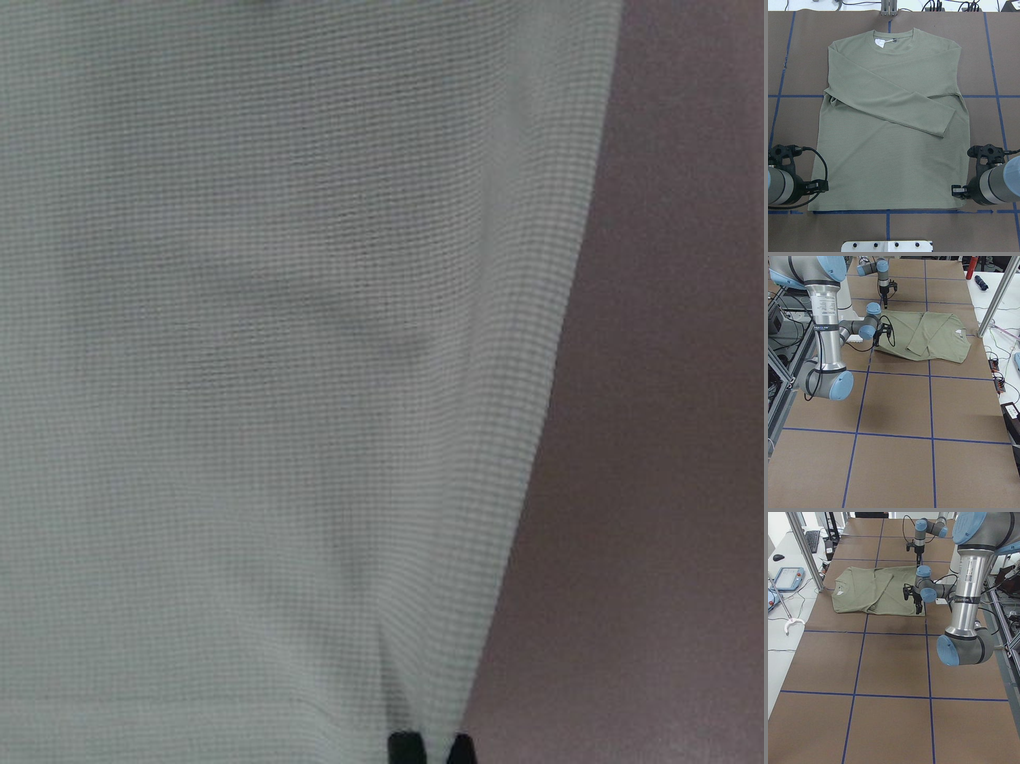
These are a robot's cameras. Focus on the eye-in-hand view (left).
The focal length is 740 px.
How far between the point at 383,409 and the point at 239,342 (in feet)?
0.15

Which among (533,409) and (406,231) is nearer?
(533,409)

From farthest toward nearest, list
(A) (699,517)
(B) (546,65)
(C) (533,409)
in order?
(A) (699,517) > (B) (546,65) > (C) (533,409)

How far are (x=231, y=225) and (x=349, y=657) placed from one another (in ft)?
0.41

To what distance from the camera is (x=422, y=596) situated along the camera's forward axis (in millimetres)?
167

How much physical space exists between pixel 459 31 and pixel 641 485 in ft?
0.44

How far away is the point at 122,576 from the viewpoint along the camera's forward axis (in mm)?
215

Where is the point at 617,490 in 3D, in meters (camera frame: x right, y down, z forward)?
(0.065, 0.030, 0.205)

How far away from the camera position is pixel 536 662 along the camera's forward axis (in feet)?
0.69

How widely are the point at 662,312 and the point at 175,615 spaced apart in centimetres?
16.2

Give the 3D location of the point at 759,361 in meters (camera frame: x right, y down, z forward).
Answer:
(0.102, -0.006, 0.200)

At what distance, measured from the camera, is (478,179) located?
7.79 inches

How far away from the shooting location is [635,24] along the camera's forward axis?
0.20 metres

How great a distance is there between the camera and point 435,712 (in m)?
0.15

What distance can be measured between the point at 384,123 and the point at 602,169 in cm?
6.1

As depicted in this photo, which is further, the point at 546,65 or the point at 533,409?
the point at 546,65

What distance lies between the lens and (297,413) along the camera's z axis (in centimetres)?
20.8

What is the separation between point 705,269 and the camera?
0.20 meters

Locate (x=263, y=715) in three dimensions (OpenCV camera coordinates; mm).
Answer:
(-34, 95, 209)

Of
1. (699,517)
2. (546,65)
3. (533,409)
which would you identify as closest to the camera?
(533,409)

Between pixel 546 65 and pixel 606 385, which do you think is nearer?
pixel 546 65

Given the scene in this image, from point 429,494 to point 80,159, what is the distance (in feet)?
0.46

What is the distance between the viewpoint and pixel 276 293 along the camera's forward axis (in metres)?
0.21
